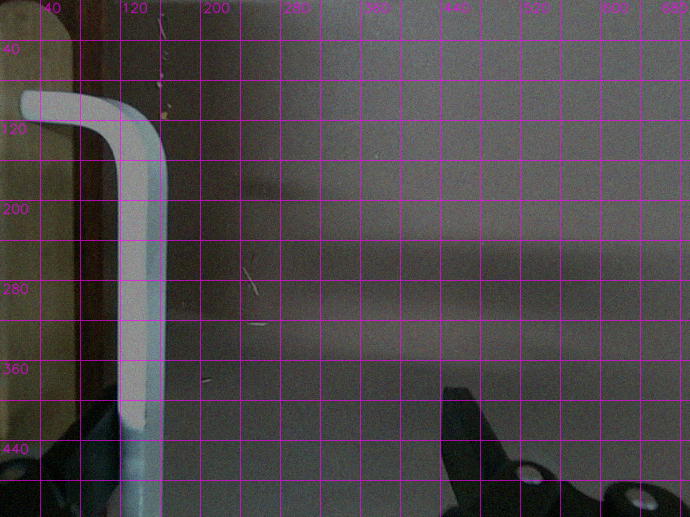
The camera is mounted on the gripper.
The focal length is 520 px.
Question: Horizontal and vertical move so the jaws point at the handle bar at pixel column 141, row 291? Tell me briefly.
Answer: Roughly 1.3 inches to the left and 1.8 inches up.

